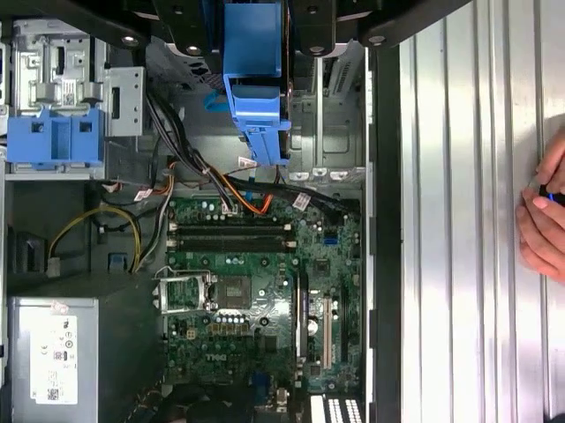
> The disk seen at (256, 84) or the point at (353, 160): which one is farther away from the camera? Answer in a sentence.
For the disk seen at (256, 84) versus the point at (353, 160), the deeper object is the point at (353, 160).
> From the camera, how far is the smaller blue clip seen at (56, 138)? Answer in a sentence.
The smaller blue clip seen at (56, 138) has a depth from the camera of 11.6 inches.
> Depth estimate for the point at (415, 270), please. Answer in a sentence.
Looking through the camera, the point at (415, 270) is about 17.9 inches away.
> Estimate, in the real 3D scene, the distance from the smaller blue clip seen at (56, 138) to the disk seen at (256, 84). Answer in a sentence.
The distance from the smaller blue clip seen at (56, 138) to the disk seen at (256, 84) is 9.7 inches.
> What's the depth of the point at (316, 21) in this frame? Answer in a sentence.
The point at (316, 21) has a depth from the camera of 3.7 inches.
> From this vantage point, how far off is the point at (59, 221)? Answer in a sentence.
The camera sees the point at (59, 221) at a depth of 15.4 inches.
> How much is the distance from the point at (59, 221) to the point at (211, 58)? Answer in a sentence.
The point at (211, 58) lies at a distance from the point at (59, 221) of about 14.1 inches.
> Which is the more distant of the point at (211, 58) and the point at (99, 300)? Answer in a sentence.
Between the point at (99, 300) and the point at (211, 58), the one that lies farther from the camera is the point at (99, 300).
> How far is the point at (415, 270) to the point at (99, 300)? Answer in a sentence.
The segment joining the point at (415, 270) and the point at (99, 300) has a length of 14.4 inches.
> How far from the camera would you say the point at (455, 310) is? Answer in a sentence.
The point at (455, 310) is at a depth of 17.8 inches.
